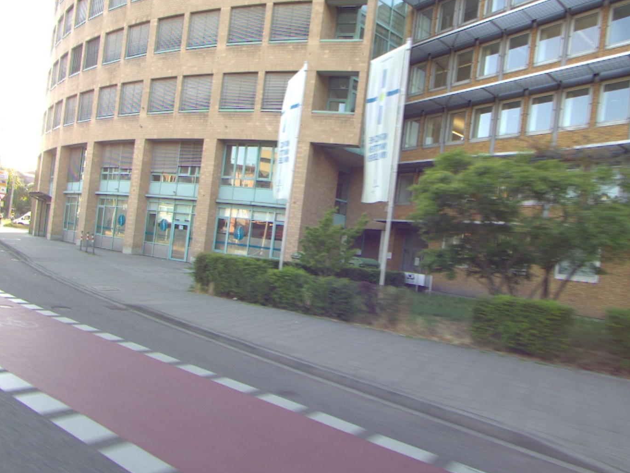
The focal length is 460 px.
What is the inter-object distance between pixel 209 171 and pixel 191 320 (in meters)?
17.5

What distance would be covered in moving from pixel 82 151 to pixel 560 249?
33.2 m

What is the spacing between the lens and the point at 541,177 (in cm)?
790

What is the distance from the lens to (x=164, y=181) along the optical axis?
1109 inches

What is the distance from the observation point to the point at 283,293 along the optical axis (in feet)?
35.9

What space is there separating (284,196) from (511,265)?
7.07 metres

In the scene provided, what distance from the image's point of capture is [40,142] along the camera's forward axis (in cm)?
4070

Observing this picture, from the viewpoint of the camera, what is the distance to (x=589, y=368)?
313 inches

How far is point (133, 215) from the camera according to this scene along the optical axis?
91.6 ft

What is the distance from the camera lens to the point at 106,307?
33.1 feet

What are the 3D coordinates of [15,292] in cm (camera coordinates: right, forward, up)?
(-673, 1036, -122)

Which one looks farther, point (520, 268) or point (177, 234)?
point (177, 234)

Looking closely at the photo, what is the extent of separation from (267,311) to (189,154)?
61.3ft

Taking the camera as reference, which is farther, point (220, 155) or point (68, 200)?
point (68, 200)

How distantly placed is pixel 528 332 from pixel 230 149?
867 inches

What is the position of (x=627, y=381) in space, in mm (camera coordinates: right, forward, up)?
(5119, 7219, -2271)

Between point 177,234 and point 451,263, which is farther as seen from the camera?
point 177,234

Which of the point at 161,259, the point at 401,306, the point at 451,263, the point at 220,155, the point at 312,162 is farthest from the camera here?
the point at 161,259

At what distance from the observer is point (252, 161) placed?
29360 millimetres

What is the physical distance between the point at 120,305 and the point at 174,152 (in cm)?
1851

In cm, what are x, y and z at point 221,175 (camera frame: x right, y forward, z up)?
(-525, 2588, 328)

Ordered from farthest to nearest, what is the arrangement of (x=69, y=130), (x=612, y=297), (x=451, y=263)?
1. (x=69, y=130)
2. (x=612, y=297)
3. (x=451, y=263)

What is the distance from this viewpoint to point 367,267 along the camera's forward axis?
20.3m
